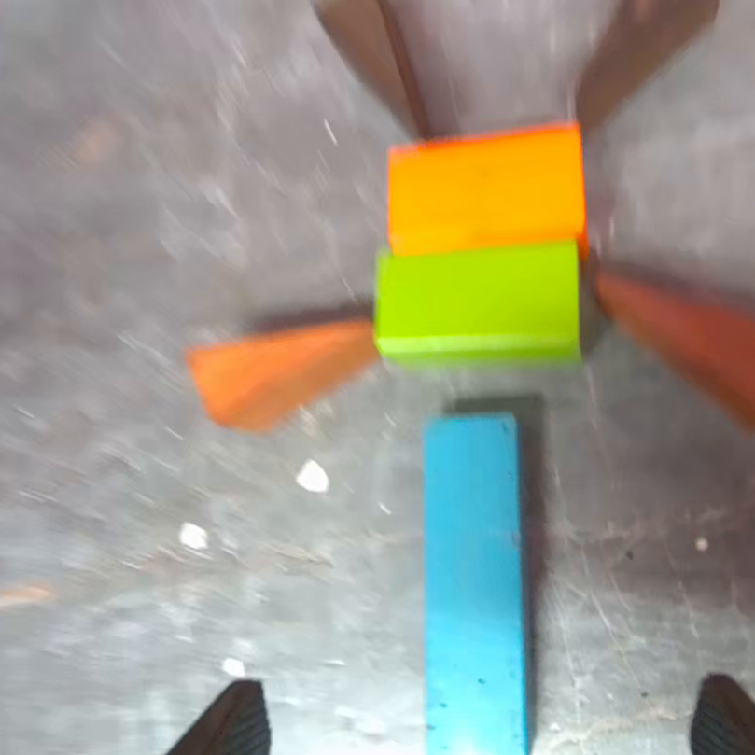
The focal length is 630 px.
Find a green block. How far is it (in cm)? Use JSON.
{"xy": [484, 305], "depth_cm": 18.5}
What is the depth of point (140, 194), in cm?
25.8
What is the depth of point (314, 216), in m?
0.237
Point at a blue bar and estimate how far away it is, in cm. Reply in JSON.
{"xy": [478, 725], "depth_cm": 17.7}
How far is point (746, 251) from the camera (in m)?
0.200
